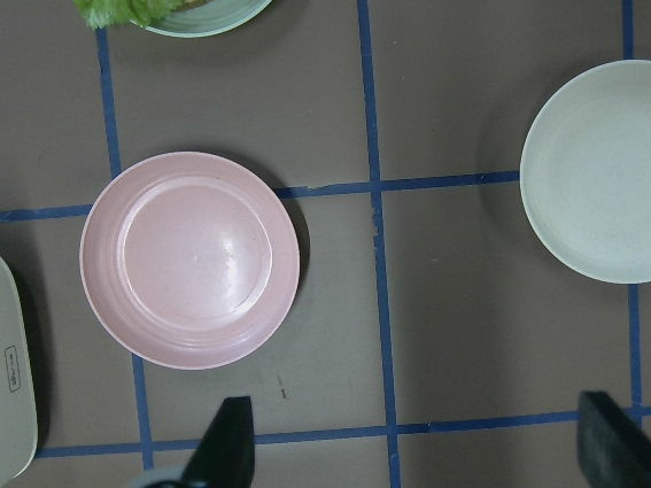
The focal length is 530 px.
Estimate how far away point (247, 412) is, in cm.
14.4
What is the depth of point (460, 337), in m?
0.522
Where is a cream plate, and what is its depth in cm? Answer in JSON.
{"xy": [629, 169], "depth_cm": 50.3}
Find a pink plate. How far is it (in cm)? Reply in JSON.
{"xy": [190, 260], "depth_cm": 51.6}
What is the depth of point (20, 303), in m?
0.504
